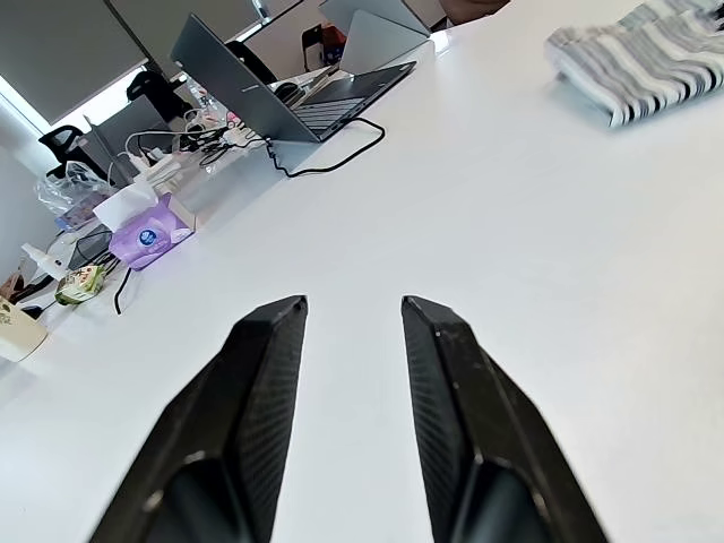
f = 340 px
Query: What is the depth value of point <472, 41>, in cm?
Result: It's 62.0 cm away.
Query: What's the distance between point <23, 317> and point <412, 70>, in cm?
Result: Approximately 80.7 cm.
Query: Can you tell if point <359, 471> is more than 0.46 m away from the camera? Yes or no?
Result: No
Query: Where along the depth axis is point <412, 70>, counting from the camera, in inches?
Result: About 26.1 in from the camera.
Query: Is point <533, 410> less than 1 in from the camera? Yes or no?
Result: No
